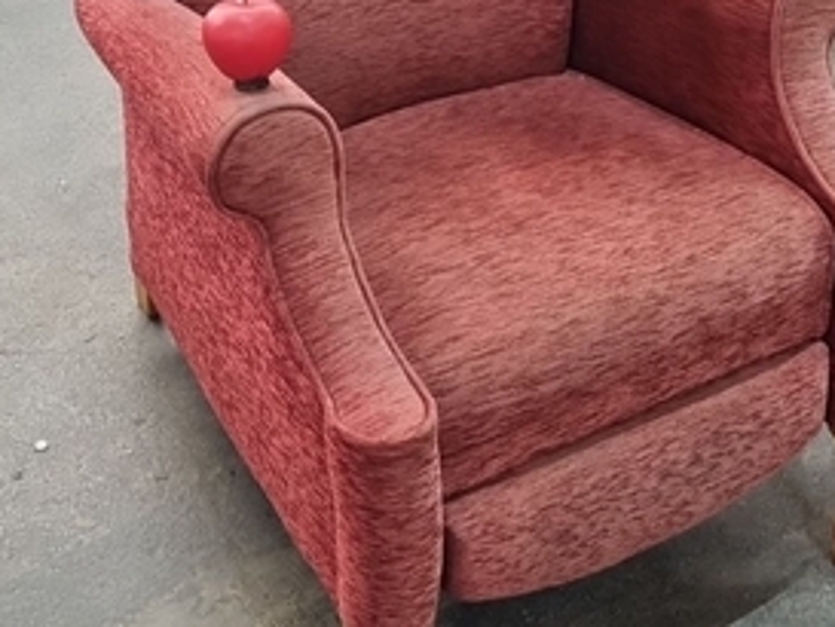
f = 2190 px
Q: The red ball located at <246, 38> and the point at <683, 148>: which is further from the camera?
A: The point at <683, 148>
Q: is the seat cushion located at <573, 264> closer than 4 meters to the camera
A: Yes
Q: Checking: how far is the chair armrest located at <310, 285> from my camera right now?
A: 195 centimeters
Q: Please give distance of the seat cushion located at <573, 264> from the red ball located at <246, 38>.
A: 42 centimeters
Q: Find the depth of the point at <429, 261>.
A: 208 centimeters
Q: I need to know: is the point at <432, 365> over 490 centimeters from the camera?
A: No
